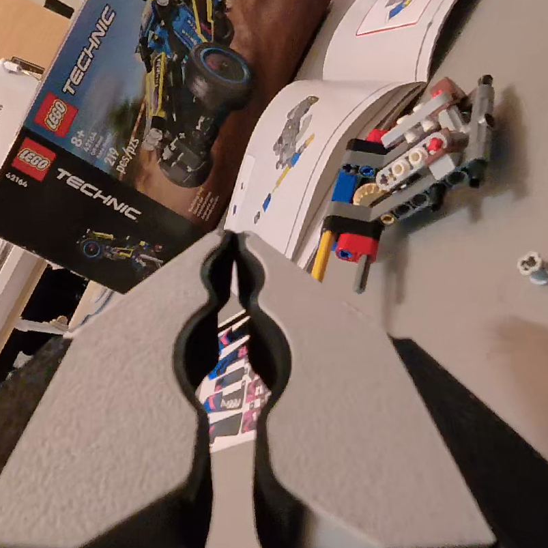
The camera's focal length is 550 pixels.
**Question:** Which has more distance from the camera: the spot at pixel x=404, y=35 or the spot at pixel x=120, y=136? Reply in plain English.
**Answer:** The spot at pixel x=120, y=136 is the farther one.

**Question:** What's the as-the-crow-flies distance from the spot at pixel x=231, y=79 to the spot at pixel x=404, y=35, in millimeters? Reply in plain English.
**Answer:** It's about 137 millimetres.

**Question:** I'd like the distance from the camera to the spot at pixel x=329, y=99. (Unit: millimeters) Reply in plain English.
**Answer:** Roughly 289 millimetres.

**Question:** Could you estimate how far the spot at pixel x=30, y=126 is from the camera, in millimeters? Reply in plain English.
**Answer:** Roughly 328 millimetres.

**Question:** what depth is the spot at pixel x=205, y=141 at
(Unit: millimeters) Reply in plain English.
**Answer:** About 378 millimetres from the camera.

